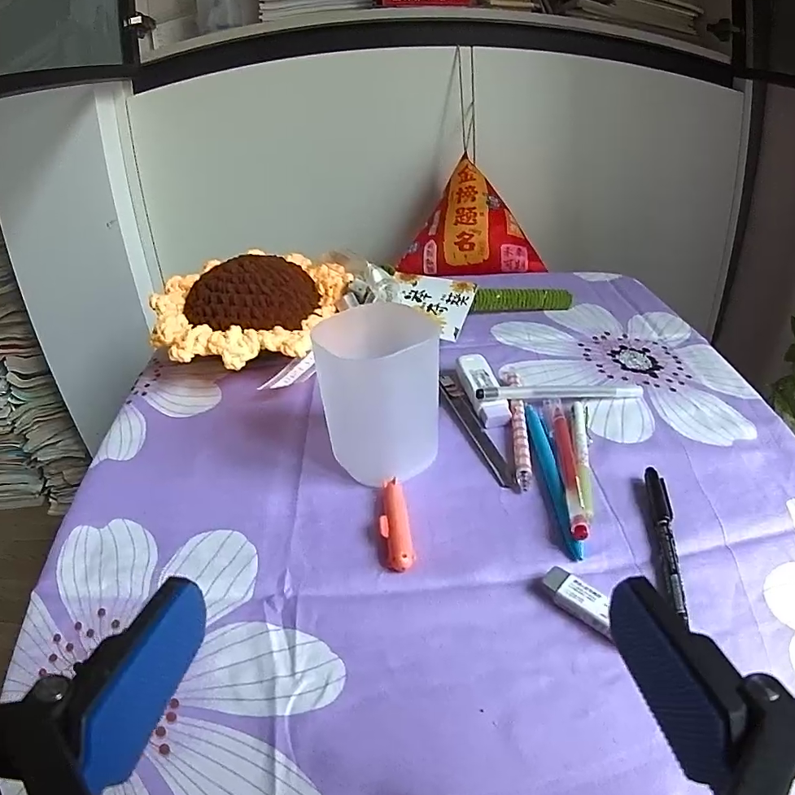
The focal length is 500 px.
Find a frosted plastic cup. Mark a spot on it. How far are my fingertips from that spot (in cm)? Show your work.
Where the fingertips would meet: pixel (414, 571), depth ≈ 13.1 cm
Frosted plastic cup: pixel (378, 397), depth ≈ 27.9 cm
Forward = object depth - fingertip depth = 27.9 - 13.1 = 14.8 cm
Right of the fingertips ≈ -2.0 cm
Down from the fingertips ≈ -5.9 cm
Distance = √(forward² + right² + down²) = √(14.8² + (-2.0)² + (-5.9)²) = 16.1 cm
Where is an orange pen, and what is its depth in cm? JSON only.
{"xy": [394, 526], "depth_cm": 27.9}
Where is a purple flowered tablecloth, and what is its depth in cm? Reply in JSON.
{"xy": [445, 689], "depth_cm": 21.2}
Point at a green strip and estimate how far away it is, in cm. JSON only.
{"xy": [522, 300], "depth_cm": 49.8}
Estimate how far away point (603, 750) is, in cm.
18.1
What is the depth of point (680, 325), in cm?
48.0
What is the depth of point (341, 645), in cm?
23.2
